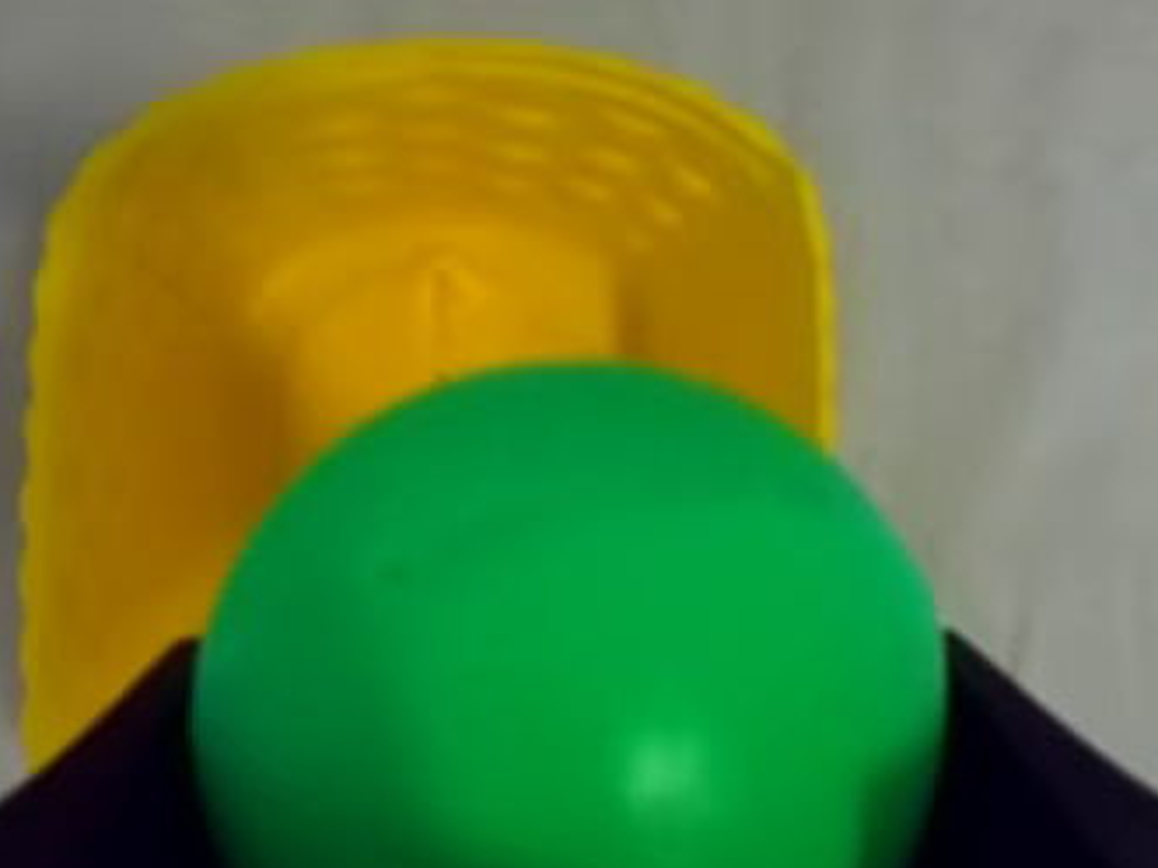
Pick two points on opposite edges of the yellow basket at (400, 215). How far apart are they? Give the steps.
Real size ≈ 19.1 cm
Edges: (28, 463), (782, 153)
Apparent size = √((782 - 28)² + (463 - 153)²) = 815 px
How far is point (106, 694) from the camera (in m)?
0.321
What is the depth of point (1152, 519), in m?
0.418
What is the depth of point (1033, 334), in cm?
42.3
